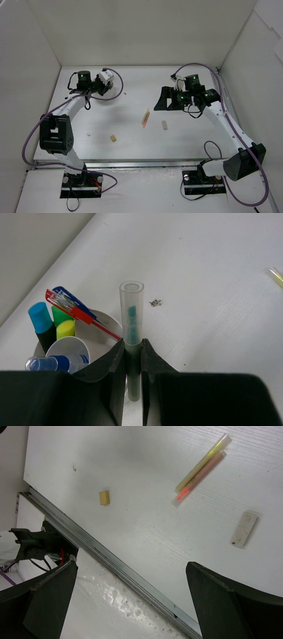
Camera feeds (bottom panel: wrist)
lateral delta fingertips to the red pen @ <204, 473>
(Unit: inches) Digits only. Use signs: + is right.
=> 4.9
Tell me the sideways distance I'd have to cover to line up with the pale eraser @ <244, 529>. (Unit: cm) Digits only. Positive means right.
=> 17.8
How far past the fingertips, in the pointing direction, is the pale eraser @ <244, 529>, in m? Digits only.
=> 0.120
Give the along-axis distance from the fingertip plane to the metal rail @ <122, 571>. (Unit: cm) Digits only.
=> 17.2
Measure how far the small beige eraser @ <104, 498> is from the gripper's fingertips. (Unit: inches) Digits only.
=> 13.1
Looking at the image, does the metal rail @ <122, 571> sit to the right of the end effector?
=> No
